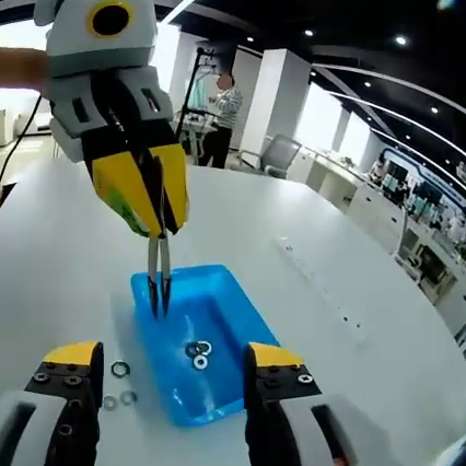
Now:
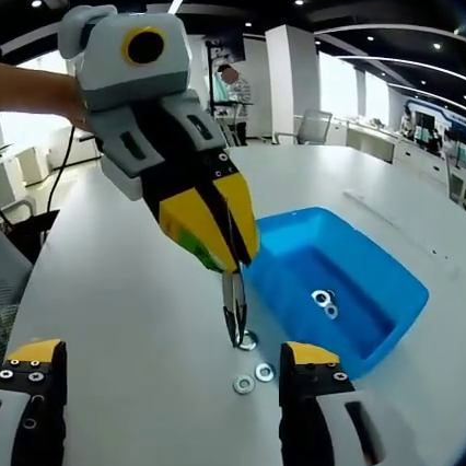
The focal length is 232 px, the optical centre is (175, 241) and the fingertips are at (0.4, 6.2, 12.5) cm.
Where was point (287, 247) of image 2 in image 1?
[185, 295]
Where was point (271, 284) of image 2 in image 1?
[149, 332]
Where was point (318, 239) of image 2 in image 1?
[215, 291]
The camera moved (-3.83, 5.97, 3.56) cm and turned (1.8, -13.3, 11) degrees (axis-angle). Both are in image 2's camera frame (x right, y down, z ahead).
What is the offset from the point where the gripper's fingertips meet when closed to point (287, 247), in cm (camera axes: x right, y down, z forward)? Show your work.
Same point in image 1: (185, 295)
Lens distortion: large, but it mostly cancels out here
Corrected for the turn = (185, 295) rotated by (-1.8, 13.3, -11) degrees = (252, 297)
Shift in y = 297 - 247 = 50 px
Pixels from centre = 297 - 241 = 56 px
Depth = (focal length * move down - pixels from centre * move ahead) / shift = (232 * 5.97 - 56 * 3.56) / 50 = (1385.04 - 199.36) / 50 = 1185.68 / 50 = 23.7 cm
Right of the camera ~ 12.4 cm
Down from the camera ~ 0.7 cm
From the fingertips = (right, down, depth) - fingertips = (12.4, 0.7, 23.7) - (0.4, 6.2, 12.5) = (12.0, -5.5, 11.2) cm
Is that point where the fingertips would close? no
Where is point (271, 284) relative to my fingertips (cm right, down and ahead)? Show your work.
Same point in image 1: (149, 332)
Lens distortion: small
Corrected for the turn = (149, 332) rotated by (-1.8, 13.3, -11) degrees = (222, 340)
Shift in y = 340 - 284 = 56 px
Pixels from centre = 340 - 241 = 99 px
Depth = (focal length * move down - pixels from centre * move ahead) / shift = (232 * 5.97 - 99 * 3.56) / 56 = (1385.04 - 352.44) / 56 = 1032.6 / 56 = 18.4 cm
Right of the camera ~ 8.3 cm
Down from the camera ~ 3.8 cm
From the fingertips = (right, down, depth) - fingertips = (8.3, 3.8, 18.4) - (0.4, 6.2, 12.5) = (7.9, -2.4, 5.9) cm
Is that point where the fingertips would close? no
